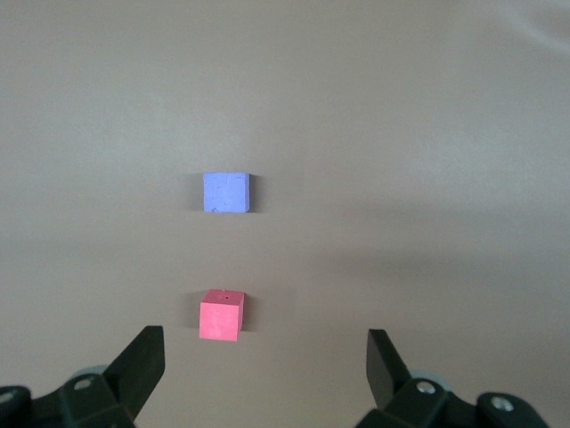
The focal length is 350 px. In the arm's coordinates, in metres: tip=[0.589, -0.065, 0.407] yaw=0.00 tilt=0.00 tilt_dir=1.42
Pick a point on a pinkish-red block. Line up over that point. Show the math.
Pinkish-red block: at (223, 305)
Where the gripper would land: (281, 234)
Error right in the picture ≈ -0.092 m
Error up in the picture ≈ -0.102 m
Picture right, in the arm's axes = (cos(yaw), sin(yaw)) = (cos(0.00), sin(0.00)) = (1.000, 0.000)
Picture up, in the arm's axes = (-sin(yaw), cos(yaw)) = (0.000, 1.000)
Move = error right * picture right + error up * picture up = -0.092 * (1.000, 0.000) + (-0.102) * (0.000, 1.000) = (-0.092, -0.102) m
Goal = tip + move = (0.589, -0.065) + (-0.092, -0.102) = (0.497, -0.167) m
Length of the move = sqrt((-0.092)^2 + (-0.102)^2) = 0.137 m
Already lined up (within 0.02 m)? 0.137 >= 0.02, so no
